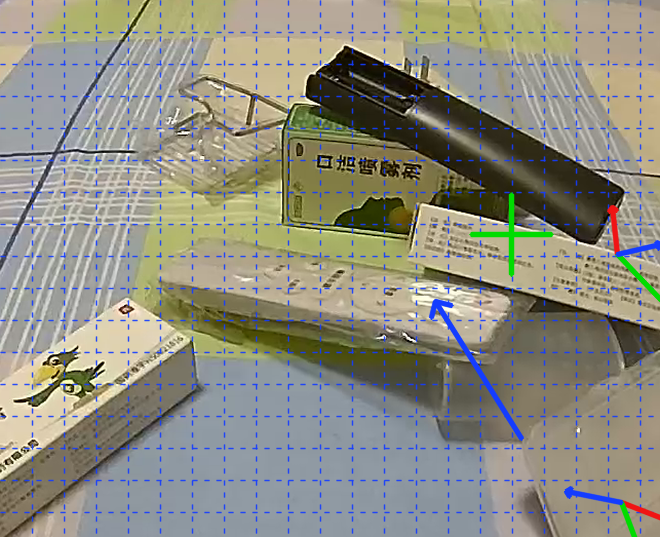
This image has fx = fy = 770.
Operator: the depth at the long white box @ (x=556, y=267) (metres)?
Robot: 0.292
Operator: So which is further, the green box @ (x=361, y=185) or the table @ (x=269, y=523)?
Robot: green box
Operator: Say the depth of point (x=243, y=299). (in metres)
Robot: 0.307
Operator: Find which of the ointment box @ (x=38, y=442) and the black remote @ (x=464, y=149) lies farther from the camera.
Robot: black remote
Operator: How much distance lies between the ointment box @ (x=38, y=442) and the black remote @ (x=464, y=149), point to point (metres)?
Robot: 0.215
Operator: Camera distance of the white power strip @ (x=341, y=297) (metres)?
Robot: 0.296
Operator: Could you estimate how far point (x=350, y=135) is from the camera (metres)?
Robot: 0.354
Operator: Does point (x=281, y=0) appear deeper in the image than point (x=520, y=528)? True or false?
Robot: true
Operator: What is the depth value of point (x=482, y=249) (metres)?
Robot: 0.298
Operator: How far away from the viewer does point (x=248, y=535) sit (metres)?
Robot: 0.248
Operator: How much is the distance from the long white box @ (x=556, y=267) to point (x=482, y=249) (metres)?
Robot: 0.030
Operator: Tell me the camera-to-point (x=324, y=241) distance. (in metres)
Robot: 0.380
